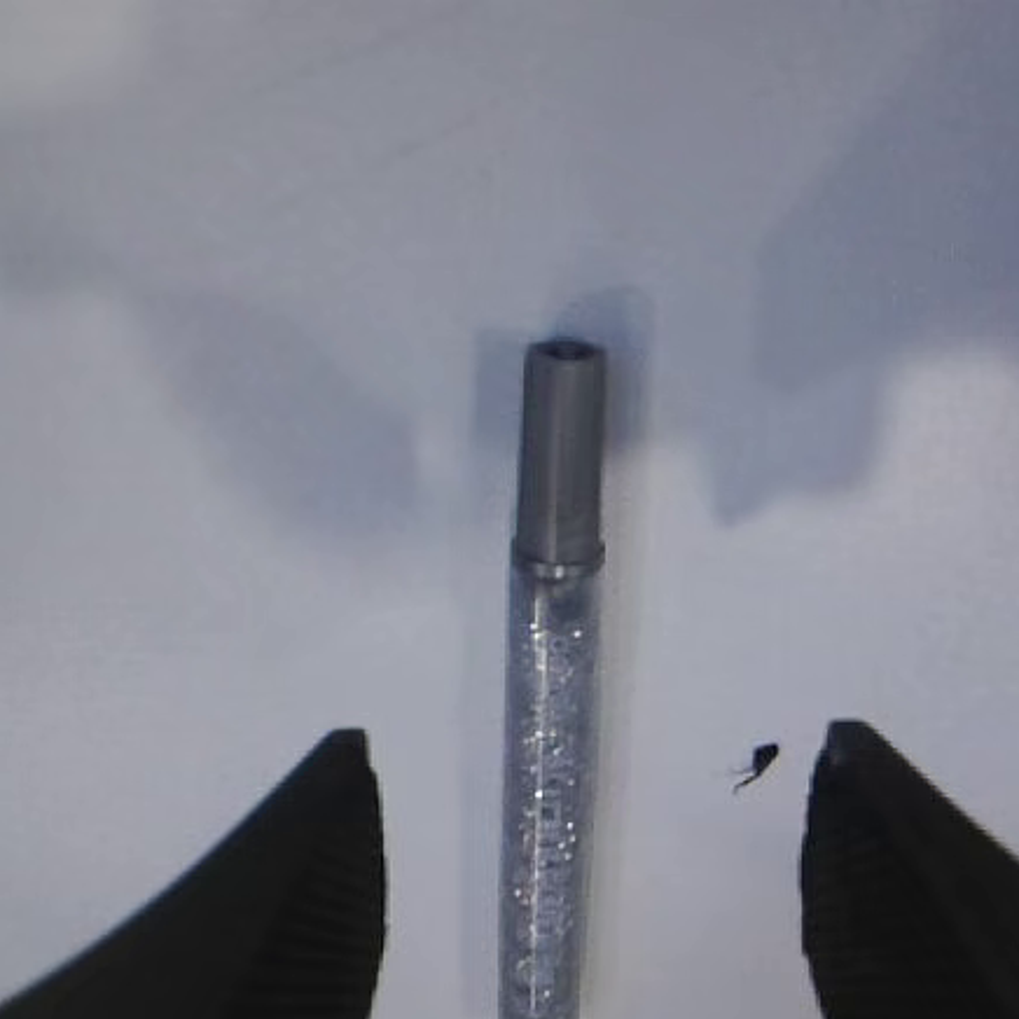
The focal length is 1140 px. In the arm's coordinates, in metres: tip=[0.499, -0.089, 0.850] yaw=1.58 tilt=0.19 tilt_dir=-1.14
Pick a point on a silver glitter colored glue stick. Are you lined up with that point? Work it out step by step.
Silver glitter colored glue stick: pixel (555, 699)
Where the gripper would land: (647, 501)
Error right in the picture ≈ -0.012 m
Error up in the picture ≈ -0.028 m
Picture right, in the arm's axes = (cos(yaw), sin(yaw)) = (cos(1.58), sin(1.58)) = (-0.009, 1.000)
Picture up, in the arm's axes = (-sin(yaw), cos(yaw)) = (-1.000, -0.009)
Move = error right · picture right + error up · picture up = -0.012 · (-0.009, 1.000) + (-0.028) · (-1.000, -0.009) = (0.028, -0.012) m
Target = tip + move = (0.499, -0.089) + (0.028, -0.012) = (0.527, -0.101) m
Distance to move = √(0.028² + (-0.012)²) = 0.030 m
Lined up (within 0.02 m)? 0.030 ≥ 0.02, so no
